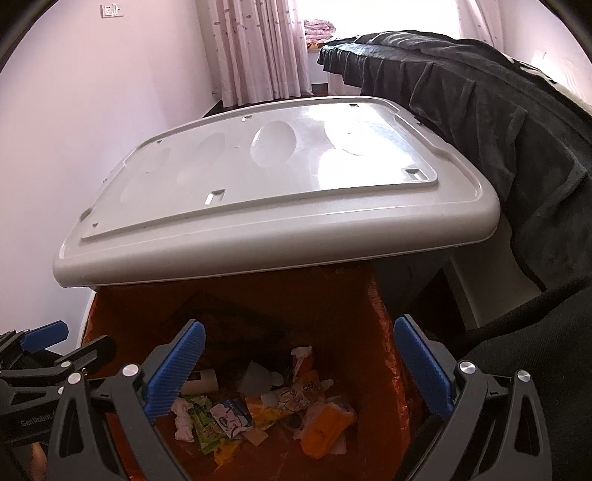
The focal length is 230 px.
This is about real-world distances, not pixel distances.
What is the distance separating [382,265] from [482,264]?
23.2 cm

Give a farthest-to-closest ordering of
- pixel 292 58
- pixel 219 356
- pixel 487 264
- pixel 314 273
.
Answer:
1. pixel 292 58
2. pixel 219 356
3. pixel 487 264
4. pixel 314 273

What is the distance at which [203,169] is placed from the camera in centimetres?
30.6

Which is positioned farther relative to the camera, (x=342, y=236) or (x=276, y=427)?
(x=276, y=427)

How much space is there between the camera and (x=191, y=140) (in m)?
0.41

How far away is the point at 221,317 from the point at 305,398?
0.22 m

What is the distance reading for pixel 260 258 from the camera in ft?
0.61

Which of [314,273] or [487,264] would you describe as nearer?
[314,273]

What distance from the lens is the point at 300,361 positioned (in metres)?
0.38

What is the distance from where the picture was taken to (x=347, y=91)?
0.99 meters

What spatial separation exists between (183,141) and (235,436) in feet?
1.91

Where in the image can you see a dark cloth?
[487, 117]

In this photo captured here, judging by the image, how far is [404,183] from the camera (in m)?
0.22

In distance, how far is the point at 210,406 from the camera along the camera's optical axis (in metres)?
0.33

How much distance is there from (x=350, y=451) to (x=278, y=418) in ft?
0.47

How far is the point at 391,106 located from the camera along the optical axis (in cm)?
41.3

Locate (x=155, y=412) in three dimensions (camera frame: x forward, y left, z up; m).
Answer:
(0.050, 0.046, -0.054)

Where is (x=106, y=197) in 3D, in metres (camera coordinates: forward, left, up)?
(0.320, 0.348, 0.086)
